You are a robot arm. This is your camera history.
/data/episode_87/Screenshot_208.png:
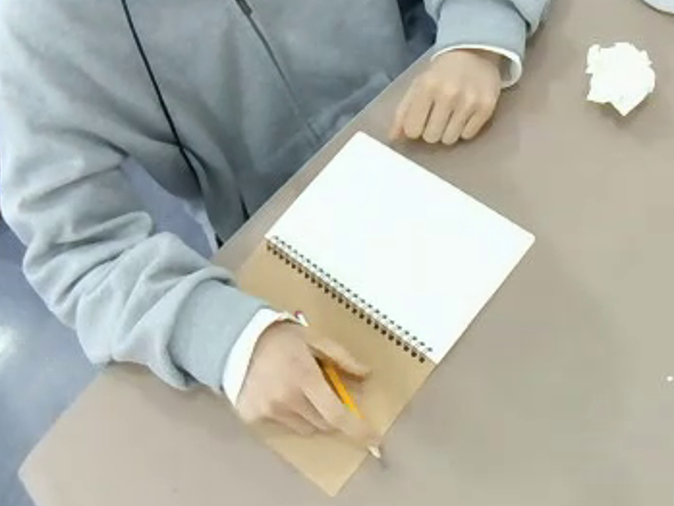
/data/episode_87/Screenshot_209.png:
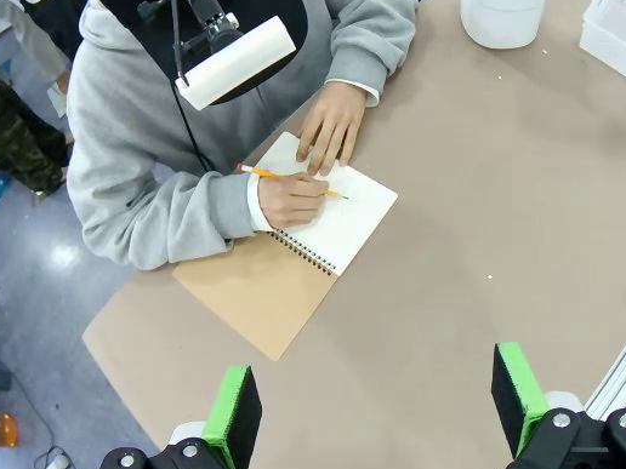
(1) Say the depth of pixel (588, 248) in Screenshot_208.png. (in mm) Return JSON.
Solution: {"value_mm": 573}
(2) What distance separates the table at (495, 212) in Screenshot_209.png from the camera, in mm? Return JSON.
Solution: {"value_mm": 559}
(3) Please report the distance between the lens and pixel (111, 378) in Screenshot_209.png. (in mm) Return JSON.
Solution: {"value_mm": 601}
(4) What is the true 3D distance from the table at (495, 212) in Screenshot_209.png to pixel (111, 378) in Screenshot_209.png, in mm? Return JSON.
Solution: {"value_mm": 613}
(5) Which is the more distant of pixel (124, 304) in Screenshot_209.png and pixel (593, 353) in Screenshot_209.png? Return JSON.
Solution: {"value": "pixel (124, 304) in Screenshot_209.png"}
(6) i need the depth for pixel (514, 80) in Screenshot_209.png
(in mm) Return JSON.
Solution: {"value_mm": 618}
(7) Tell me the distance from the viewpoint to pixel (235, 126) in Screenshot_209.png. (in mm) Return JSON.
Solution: {"value_mm": 698}
